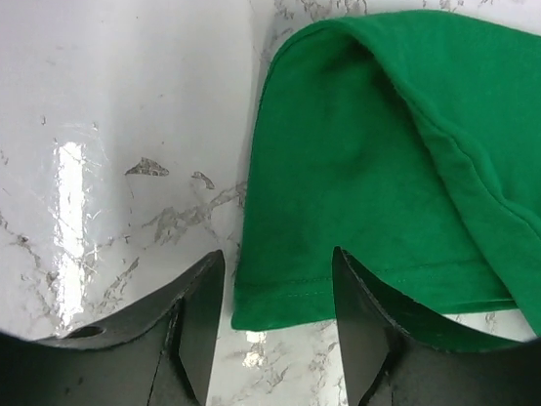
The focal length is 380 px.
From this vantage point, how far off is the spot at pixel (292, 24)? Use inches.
5.7 inches.
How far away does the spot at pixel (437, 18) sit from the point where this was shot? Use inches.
6.0 inches.
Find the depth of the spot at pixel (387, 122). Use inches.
6.2 inches.
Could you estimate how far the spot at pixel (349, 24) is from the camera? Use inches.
5.3 inches.
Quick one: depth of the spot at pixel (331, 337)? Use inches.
6.9 inches.
